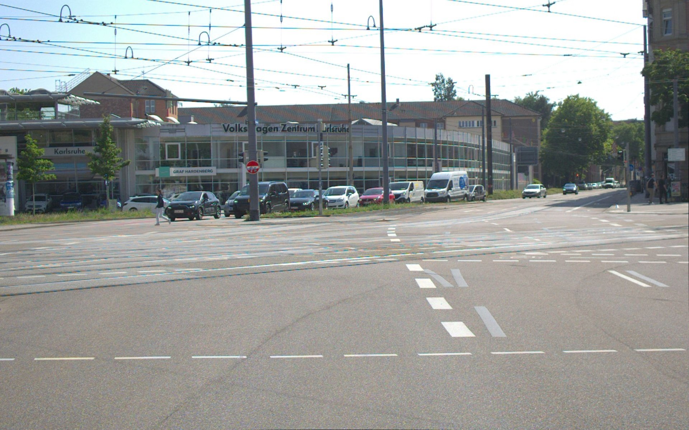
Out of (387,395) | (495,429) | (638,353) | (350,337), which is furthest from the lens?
(350,337)

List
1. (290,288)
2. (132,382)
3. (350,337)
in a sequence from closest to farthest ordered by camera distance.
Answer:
(132,382) < (350,337) < (290,288)

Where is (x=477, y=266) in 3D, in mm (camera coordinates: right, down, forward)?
(2487, 1015, 22639)

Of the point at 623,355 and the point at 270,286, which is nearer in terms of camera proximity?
the point at 623,355

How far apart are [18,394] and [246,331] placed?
175 inches

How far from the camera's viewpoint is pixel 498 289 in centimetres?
1857

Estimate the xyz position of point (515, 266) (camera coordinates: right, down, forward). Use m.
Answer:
(3.18, 1.02, 22.59)

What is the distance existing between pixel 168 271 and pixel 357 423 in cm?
1456

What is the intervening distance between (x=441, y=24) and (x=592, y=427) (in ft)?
79.3

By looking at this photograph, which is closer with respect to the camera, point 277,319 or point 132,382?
point 132,382

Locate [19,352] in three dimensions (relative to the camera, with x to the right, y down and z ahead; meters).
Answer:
(-3.05, 1.33, 11.63)

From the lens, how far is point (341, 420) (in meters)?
8.18

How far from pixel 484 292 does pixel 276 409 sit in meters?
9.81

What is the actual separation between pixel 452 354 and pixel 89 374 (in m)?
3.41

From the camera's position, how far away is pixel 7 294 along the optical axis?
706 inches

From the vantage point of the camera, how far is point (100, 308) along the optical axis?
15.8 meters

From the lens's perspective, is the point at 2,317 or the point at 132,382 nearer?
the point at 132,382

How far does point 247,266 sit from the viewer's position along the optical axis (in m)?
23.3

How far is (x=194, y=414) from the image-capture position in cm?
846

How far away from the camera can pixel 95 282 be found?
64.3 ft

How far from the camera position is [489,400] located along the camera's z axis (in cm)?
903

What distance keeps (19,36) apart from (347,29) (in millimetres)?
8082

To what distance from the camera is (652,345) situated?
12261mm
